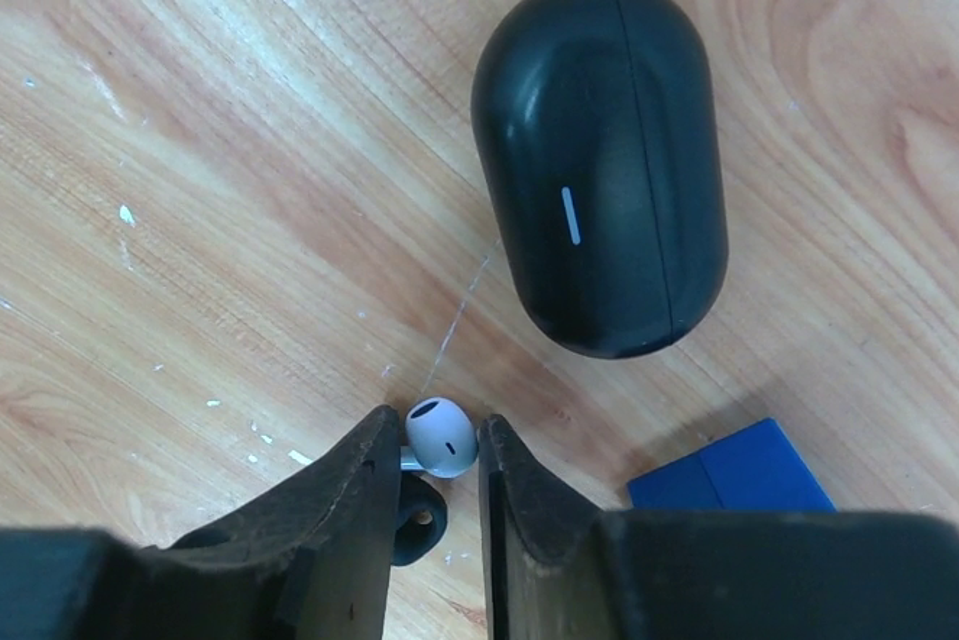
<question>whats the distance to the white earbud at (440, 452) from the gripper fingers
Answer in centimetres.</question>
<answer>0.8cm</answer>
